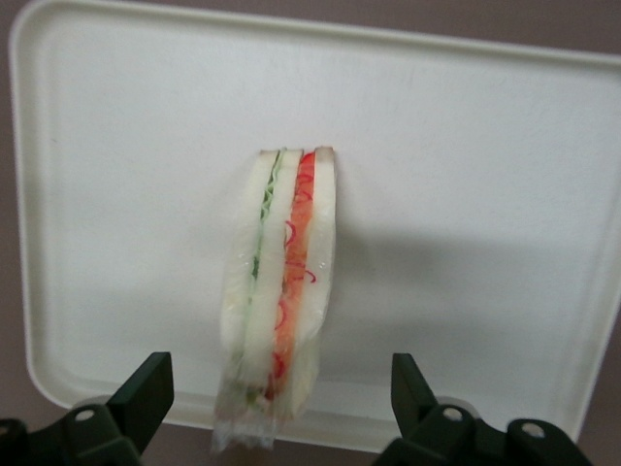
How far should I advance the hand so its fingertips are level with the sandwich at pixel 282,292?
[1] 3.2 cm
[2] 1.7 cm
[2] 1.7 cm
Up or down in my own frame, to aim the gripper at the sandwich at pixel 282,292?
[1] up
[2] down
[1] up
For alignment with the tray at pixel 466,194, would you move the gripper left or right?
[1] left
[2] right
[2] right
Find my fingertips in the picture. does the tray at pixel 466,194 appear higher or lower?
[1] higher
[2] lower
[1] higher
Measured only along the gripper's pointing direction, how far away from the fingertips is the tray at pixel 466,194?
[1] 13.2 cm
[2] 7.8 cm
[2] 7.8 cm
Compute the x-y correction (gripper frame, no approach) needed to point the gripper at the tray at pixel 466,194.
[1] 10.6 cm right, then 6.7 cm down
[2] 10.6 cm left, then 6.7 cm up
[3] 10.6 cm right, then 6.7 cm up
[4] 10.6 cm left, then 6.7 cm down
[3] 10.6 cm right, then 6.7 cm up
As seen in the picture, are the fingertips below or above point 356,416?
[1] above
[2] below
[1] above
